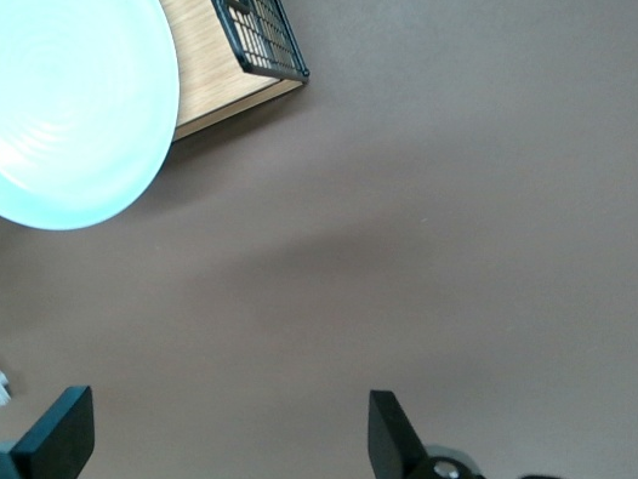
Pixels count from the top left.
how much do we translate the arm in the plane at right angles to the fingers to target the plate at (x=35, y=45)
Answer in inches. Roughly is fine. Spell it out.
five inches to the left, six inches up

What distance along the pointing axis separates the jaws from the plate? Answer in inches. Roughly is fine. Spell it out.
six inches

